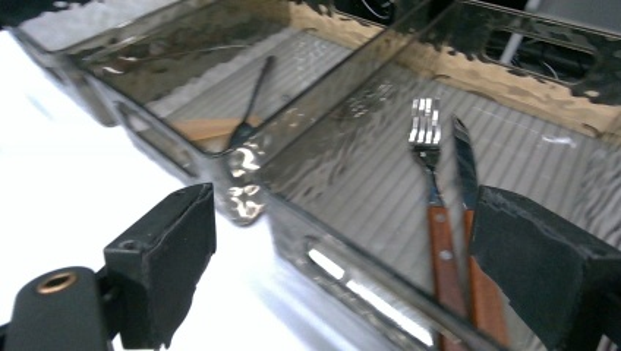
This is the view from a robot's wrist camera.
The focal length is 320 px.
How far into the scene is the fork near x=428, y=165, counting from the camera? Somewhere near 24.8 cm.
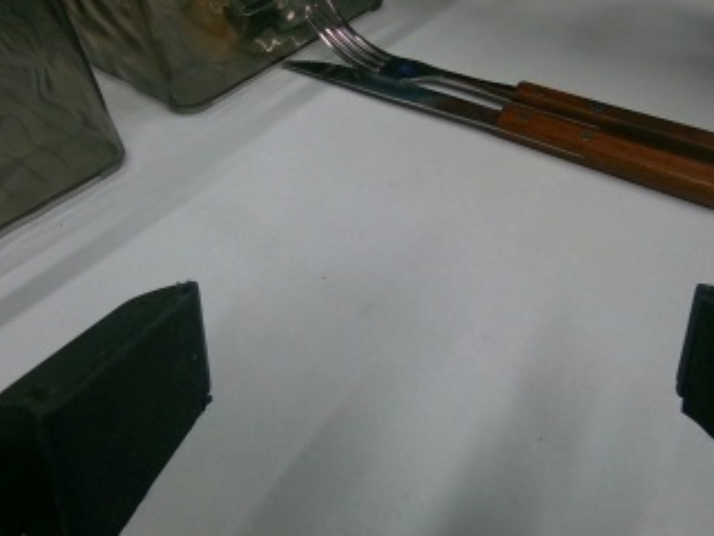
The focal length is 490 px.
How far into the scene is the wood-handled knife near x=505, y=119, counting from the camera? Somewhere near 20.8 cm.
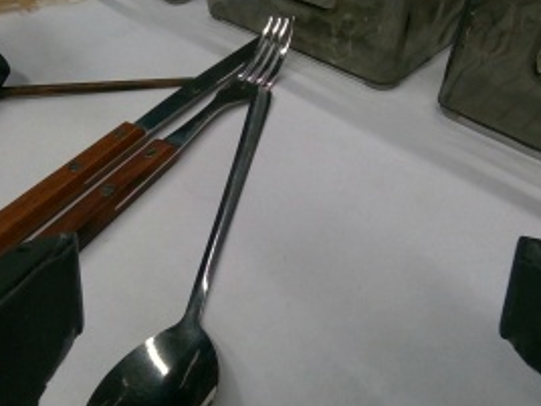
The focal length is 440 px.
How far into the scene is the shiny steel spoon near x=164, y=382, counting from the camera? Somewhere near 11.9 cm.
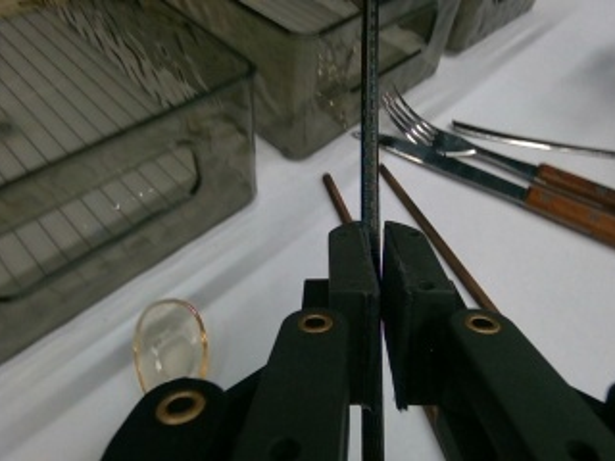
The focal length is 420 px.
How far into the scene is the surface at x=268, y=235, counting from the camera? Somewhere near 21.5 cm.
